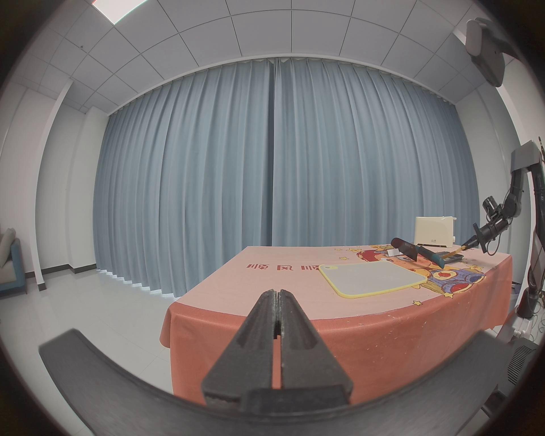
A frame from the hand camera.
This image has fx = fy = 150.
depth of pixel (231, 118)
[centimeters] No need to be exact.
roughly 128 centimeters
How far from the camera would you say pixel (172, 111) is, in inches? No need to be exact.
roughly 53 inches
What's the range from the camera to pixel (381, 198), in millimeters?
roughly 1152 millimeters
